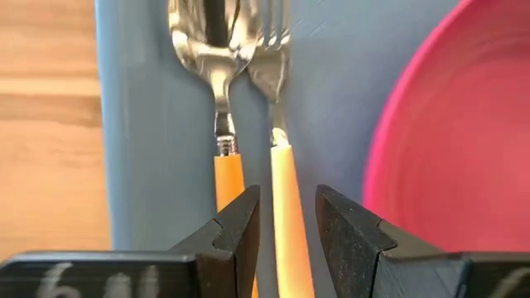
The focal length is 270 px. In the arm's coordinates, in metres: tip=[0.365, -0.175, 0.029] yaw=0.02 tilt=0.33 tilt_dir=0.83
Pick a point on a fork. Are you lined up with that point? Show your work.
Fork: pixel (281, 149)
Where the gripper would land: (277, 185)
Offset right in the image: about 0.002 m
Offset up in the image: about 0.017 m
Image right, in the arm's axes = (cos(yaw), sin(yaw)) = (cos(0.02), sin(0.02)) = (1.000, 0.020)
Image up, in the arm's axes = (-sin(yaw), cos(yaw)) = (-0.020, 1.000)
Move = offset right * image right + offset up * image up = 0.002 * (1.000, 0.020) + 0.017 * (-0.020, 1.000) = (0.002, 0.017) m
Goal = tip + move = (0.365, -0.175) + (0.002, 0.017) = (0.367, -0.158) m
Distance to move = sqrt(0.002^2 + 0.017^2) = 0.017 m
Lined up (within 0.02 m)? 0.017 < 0.02, so yes
